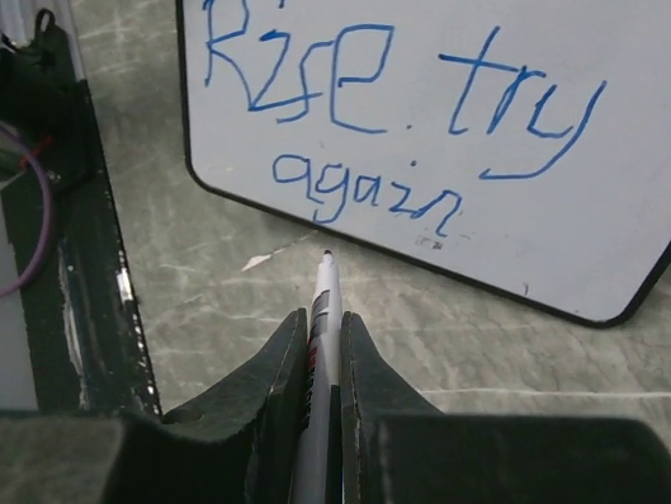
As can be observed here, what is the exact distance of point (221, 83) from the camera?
304 mm

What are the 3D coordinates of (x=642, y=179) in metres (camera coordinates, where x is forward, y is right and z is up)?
(0.246, 0.154, 0.036)

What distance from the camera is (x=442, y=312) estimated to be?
0.328 meters

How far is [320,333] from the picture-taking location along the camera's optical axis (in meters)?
0.139

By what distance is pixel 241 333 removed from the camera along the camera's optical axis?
37.9 centimetres

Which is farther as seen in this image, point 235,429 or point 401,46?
point 401,46

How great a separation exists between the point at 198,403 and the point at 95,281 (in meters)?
0.405

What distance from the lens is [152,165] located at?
1.484 feet

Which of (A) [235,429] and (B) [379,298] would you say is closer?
(A) [235,429]

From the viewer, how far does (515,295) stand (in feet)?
0.992

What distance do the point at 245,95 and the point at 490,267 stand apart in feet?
0.589

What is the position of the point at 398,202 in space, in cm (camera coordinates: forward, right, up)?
(29.9, 3.8, 2.9)

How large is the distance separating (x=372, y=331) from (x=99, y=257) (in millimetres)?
263

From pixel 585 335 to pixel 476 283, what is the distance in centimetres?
7.1

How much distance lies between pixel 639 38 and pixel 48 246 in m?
0.485

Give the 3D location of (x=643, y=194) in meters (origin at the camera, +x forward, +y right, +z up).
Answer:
(0.248, 0.156, 0.029)

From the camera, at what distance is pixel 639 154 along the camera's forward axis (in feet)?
0.797

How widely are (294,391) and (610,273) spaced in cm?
22.9

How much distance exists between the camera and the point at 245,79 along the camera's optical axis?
0.977 feet

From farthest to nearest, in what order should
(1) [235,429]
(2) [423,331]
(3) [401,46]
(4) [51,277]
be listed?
(4) [51,277]
(2) [423,331]
(3) [401,46]
(1) [235,429]

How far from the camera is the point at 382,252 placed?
32.5 centimetres

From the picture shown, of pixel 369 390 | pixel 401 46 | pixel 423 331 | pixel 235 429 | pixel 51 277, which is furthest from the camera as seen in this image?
pixel 51 277

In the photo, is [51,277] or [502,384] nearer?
[502,384]
